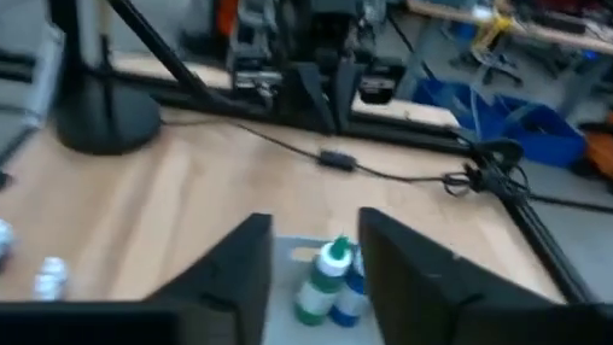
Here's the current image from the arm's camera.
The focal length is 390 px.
Check whether the green-tipped food colouring bottle at pixel (317, 293) measures more than 60 mm from side to side. Answer: no
How far from the camera would you say the green cap at pixel (339, 247) is? Answer: 337 mm
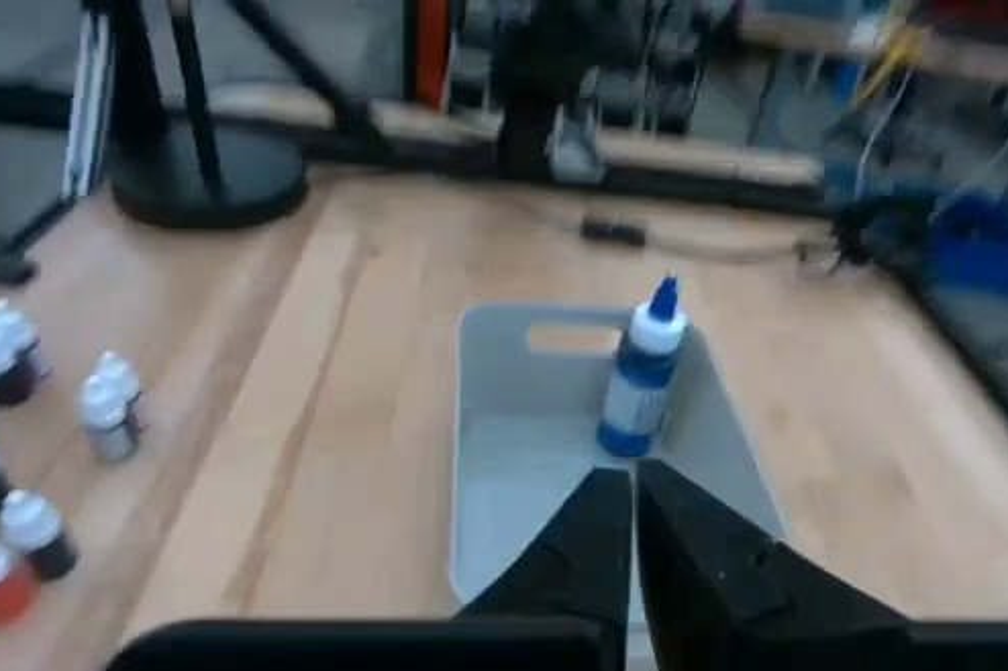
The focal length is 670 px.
Check whether the bottle at pixel (651, 339) measures more than 10 mm from side to side. Answer: yes
How far from the camera would you say the bottle at pixel (651, 339) is? Answer: 343 mm
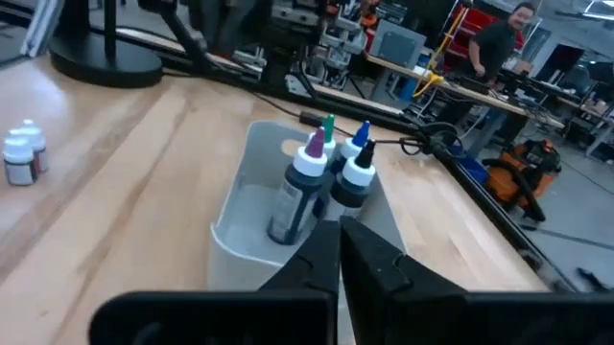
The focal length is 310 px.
How far from the camera would you say the bottle at pixel (301, 185) is? Answer: 267 mm
